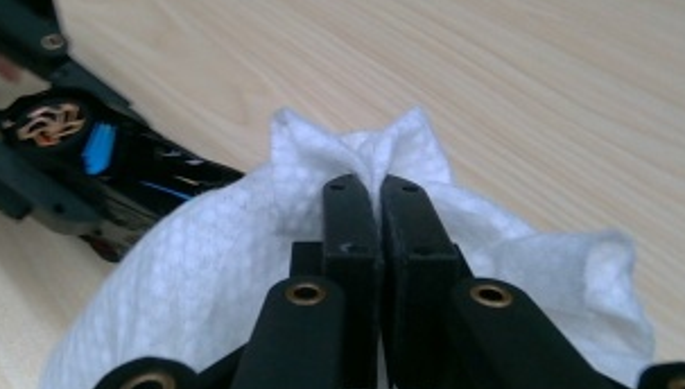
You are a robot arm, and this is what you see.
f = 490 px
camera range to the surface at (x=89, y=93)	14.3 centimetres
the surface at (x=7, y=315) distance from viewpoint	16.5 centimetres
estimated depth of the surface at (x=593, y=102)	25.1 centimetres
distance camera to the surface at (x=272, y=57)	25.9 centimetres
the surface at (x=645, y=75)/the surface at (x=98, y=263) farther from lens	the surface at (x=645, y=75)
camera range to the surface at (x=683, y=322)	18.1 centimetres
